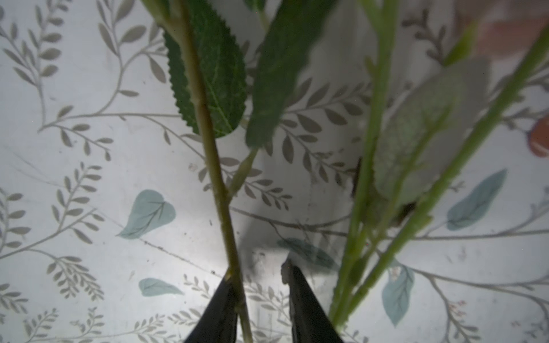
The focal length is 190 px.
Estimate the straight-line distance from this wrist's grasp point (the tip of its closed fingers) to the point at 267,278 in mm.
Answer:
0

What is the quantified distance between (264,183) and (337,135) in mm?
35

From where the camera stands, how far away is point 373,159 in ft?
0.253

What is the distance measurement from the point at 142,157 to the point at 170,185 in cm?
1.6

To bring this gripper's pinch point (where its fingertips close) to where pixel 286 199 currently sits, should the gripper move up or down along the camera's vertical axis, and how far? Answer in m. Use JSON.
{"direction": "up", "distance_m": 0.038}

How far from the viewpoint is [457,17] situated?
65mm

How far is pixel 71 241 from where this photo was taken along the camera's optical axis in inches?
3.64

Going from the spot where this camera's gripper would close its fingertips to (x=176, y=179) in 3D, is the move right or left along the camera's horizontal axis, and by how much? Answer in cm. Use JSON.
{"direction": "left", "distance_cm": 3.9}

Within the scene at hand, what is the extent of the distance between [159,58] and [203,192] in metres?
0.051

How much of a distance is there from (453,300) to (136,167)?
161mm

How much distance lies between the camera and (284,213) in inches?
3.37

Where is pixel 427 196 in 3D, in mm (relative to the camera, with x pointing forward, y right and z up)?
(82, 69, -11)

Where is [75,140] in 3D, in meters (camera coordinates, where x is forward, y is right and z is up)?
(0.080, -0.080, 0.011)

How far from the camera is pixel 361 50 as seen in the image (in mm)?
68

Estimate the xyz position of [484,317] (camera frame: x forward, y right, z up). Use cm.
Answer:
(9.7, 11.1, -7.1)

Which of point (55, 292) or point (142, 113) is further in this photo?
point (55, 292)

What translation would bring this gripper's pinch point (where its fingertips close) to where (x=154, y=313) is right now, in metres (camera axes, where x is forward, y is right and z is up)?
(0.007, -0.060, -0.022)

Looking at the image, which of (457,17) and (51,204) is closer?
(457,17)

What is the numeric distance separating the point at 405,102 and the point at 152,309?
14.9 cm

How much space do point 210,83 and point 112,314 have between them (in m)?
0.125

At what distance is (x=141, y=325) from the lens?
0.105 metres

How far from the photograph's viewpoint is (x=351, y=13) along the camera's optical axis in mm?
66

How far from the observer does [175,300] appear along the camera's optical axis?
0.100 metres

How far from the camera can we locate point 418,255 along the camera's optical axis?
8.9 centimetres
